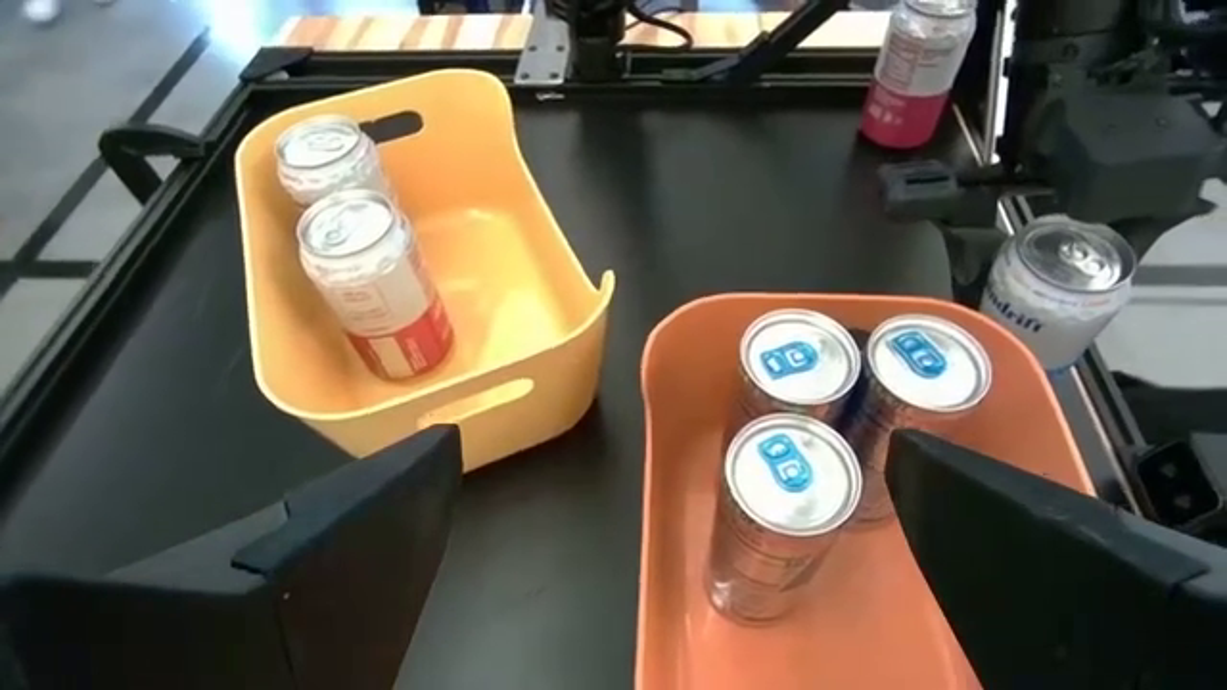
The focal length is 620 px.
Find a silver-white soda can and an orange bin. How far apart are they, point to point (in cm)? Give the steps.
Silver-white soda can: pixel (1066, 265), depth ≈ 33.6 cm
Orange bin: pixel (432, 160), depth ≈ 48.8 cm
Offset across the image ≈ 40.5 cm
Depth offset = 48.8 - 33.6 = 15.2 cm
Total distance = √(offset across the image² + depth offset²) = √(40.5² + 15.2²) = 43.3 cm
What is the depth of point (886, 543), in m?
0.351
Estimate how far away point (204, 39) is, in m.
2.440
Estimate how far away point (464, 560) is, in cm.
35.9
